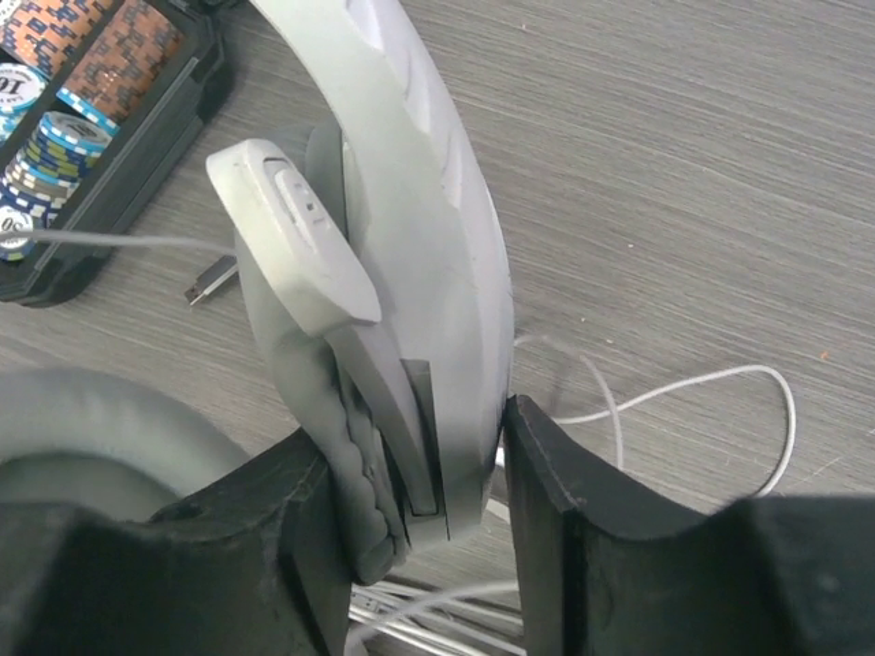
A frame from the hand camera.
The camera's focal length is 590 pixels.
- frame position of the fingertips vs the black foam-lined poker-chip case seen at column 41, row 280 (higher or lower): lower
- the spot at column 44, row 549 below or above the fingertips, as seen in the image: below
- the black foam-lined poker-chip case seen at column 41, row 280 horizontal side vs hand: left
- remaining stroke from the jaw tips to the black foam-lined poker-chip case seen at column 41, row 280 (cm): 16.6
